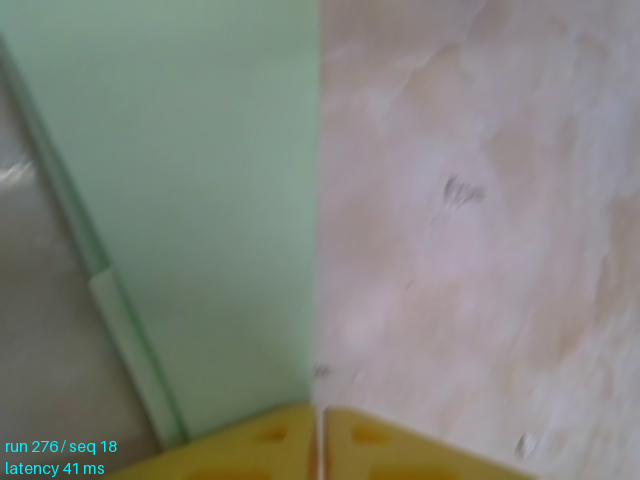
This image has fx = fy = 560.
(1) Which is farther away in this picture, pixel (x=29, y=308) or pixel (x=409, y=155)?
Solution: pixel (x=409, y=155)
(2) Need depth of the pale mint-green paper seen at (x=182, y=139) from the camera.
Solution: roughly 77 millimeters
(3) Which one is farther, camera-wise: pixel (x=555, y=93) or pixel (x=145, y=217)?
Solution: pixel (x=555, y=93)
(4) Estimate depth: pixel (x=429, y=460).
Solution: roughly 72 millimeters
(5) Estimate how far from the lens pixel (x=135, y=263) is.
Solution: roughly 74 millimeters
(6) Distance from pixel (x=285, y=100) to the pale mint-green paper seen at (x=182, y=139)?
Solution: roughly 19 millimeters
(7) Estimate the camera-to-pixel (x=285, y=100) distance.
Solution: roughly 87 millimeters
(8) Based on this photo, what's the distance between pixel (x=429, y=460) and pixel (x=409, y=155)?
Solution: roughly 57 millimeters
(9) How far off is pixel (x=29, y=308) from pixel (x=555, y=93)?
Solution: roughly 128 millimeters
